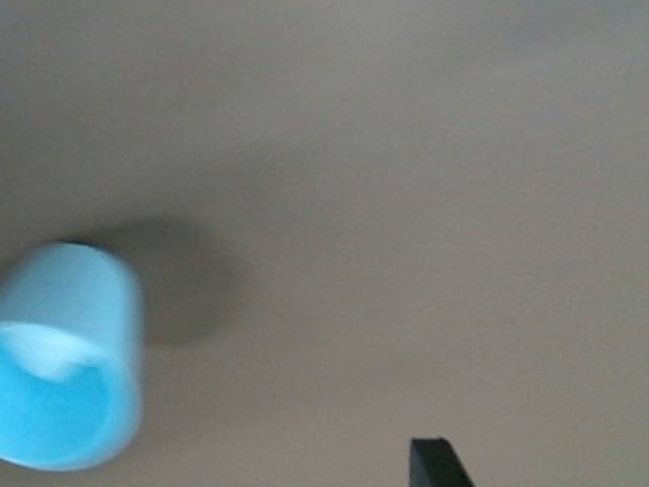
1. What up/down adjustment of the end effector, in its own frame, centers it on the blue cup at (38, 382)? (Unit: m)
Move the gripper 0.053 meters down.
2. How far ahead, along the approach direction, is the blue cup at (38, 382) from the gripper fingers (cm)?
16.9 centimeters along the approach axis.
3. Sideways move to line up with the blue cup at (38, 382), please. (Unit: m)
Around 0.076 meters to the left.
